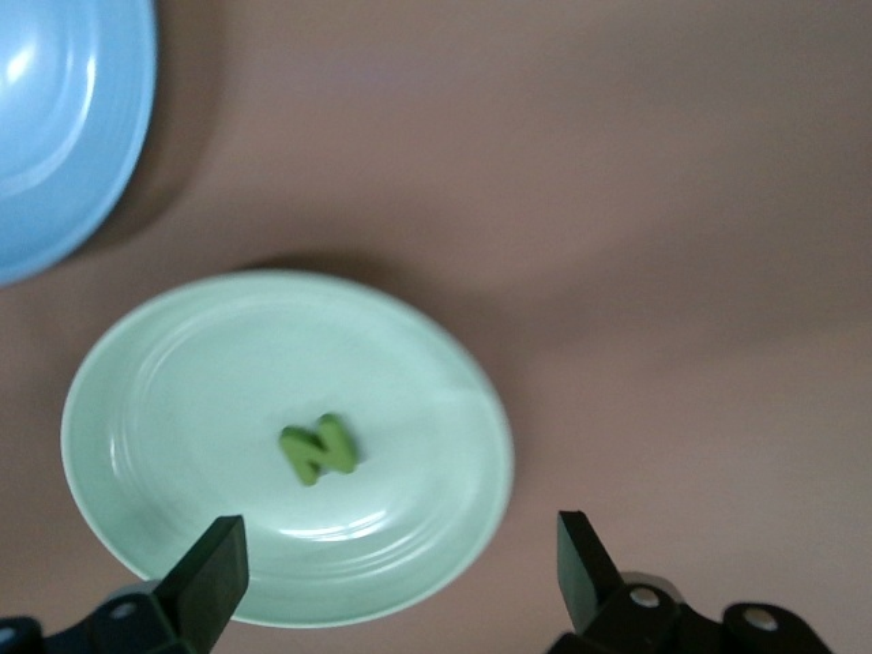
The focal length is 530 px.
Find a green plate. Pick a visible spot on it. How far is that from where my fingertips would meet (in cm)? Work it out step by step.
Where the fingertips would meet: pixel (404, 521), depth ≈ 16.4 cm
Green plate: pixel (164, 395), depth ≈ 22.7 cm
Forward = object depth - fingertip depth = 22.7 - 16.4 = 6.3 cm
Right of the fingertips ≈ -10.8 cm
Down from the fingertips ≈ -3.1 cm
Distance = sqrt(forward^2 + right^2 + down^2) = sqrt(6.3^2 + (-10.8)^2 + (-3.1)^2) = 12.9 cm
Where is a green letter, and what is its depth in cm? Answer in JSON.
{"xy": [318, 448], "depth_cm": 23.1}
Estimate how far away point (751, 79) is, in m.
0.192
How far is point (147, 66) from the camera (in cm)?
16.6
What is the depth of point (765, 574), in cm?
29.4
